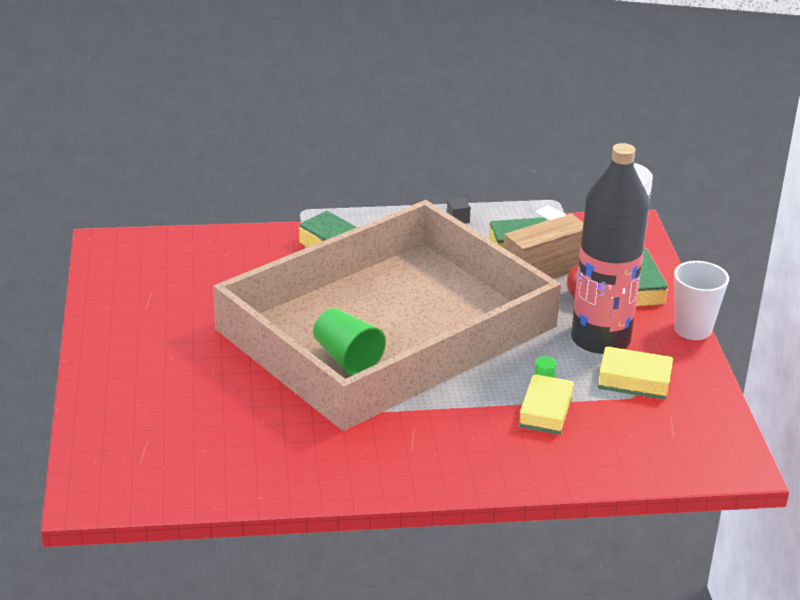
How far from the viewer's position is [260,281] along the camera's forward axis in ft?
7.587

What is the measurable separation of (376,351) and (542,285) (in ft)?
0.887

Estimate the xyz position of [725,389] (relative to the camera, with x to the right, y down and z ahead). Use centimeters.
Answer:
(45.5, 12.5, 222.8)

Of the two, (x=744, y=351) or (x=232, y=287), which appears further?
(x=744, y=351)

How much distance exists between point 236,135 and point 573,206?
1.020m

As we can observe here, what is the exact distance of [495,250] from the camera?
7.794 feet

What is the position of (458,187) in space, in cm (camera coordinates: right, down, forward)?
(16.3, -31.4, 444.0)

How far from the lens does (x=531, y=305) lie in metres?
2.277

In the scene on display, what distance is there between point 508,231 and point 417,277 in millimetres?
171

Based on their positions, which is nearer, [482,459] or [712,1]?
[482,459]

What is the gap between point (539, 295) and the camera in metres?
2.278

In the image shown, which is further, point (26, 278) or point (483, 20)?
point (483, 20)

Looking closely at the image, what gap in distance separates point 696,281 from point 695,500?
0.415 m

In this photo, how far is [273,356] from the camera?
2.204m

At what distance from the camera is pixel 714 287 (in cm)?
232.8

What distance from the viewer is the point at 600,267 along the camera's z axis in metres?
2.211

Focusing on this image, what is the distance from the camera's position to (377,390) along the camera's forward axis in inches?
83.97
